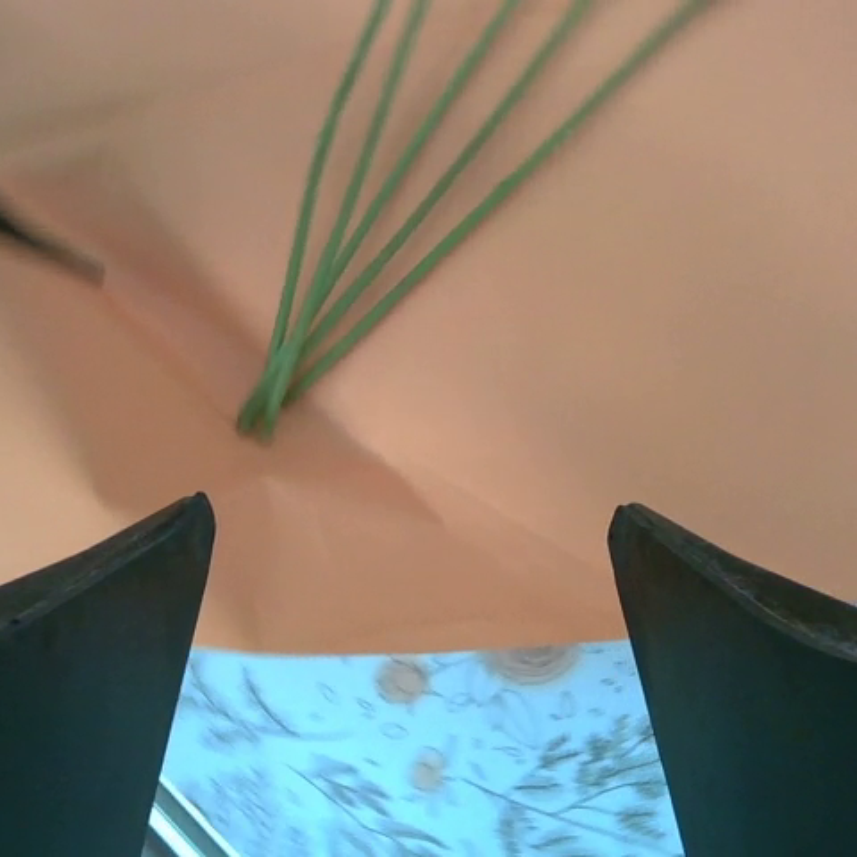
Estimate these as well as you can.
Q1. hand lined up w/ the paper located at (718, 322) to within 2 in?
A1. no

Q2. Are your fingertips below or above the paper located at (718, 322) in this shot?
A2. Below.

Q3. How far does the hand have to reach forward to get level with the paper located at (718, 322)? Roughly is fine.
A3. Approx. 14 cm.

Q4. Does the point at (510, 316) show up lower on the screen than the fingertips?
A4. No.

